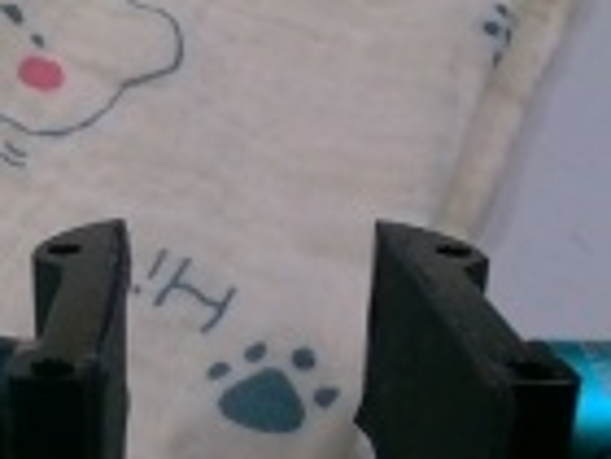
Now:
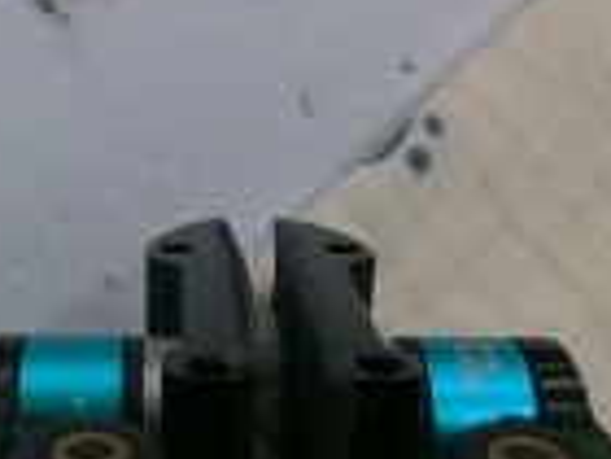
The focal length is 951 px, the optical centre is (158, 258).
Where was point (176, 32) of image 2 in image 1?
out of view
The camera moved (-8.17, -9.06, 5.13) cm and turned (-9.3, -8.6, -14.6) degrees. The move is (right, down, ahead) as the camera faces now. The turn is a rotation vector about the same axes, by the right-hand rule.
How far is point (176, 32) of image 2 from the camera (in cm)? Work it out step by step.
Match in image 1: out of view, so can't triangulate
Depth by eye ≈ 13.9 cm
